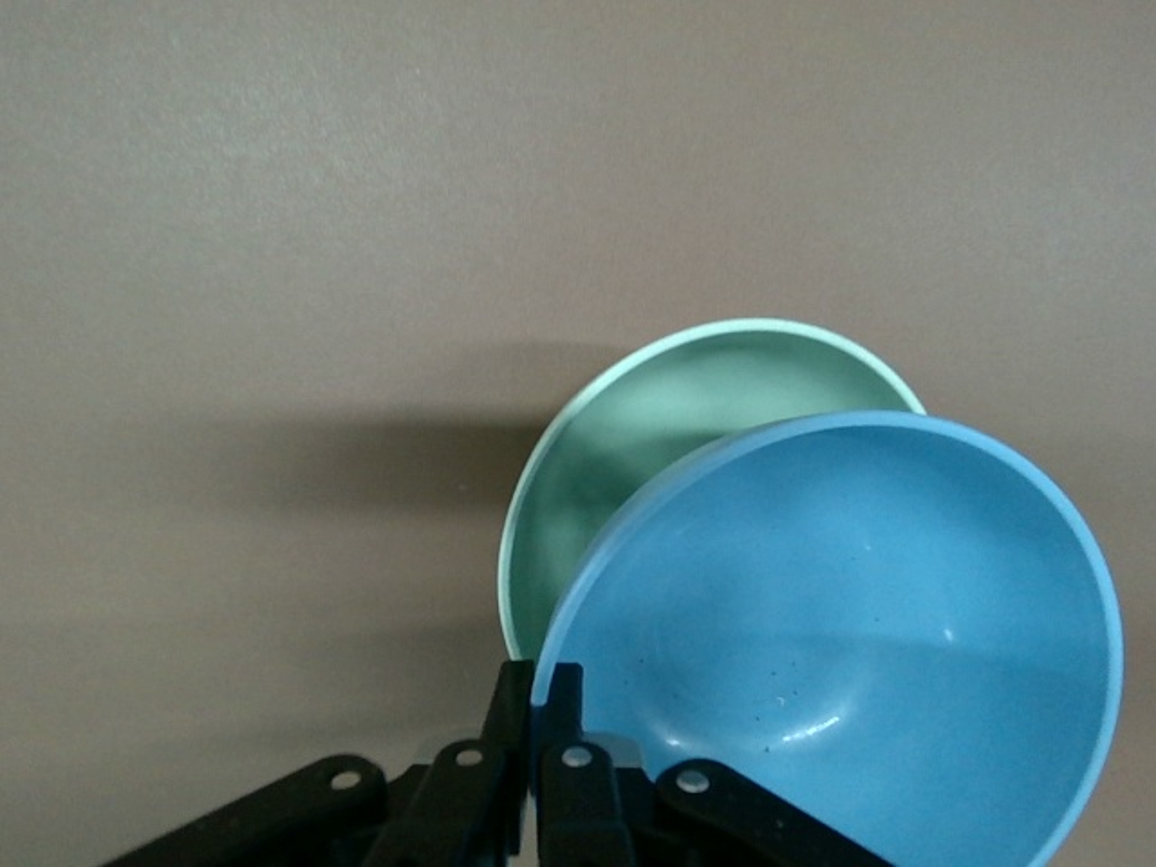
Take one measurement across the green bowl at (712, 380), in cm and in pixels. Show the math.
Actual span ≈ 11.2 cm
Edges: (499, 559), (845, 339)
Apparent span = sqrt((845 - 499)^2 + (559 - 339)^2) = 410 px
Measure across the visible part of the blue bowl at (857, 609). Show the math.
Actual span ≈ 11.4 cm
Edges: (605, 528), (1116, 712)
Apparent span = sqrt((1116 - 605)^2 + (712 - 528)^2) = 543 px
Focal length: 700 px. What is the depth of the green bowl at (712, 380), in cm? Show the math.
Depth = focal length * actual span / apparent span = 700 * 11.2 / 410 = 19.1 cm
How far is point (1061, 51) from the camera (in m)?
0.230
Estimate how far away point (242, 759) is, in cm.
22.0
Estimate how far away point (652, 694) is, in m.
0.179
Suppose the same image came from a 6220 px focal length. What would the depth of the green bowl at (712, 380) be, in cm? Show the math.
Depth = focal length * actual span / apparent span = 6220 * 11.2 / 410 = 169.9 cm
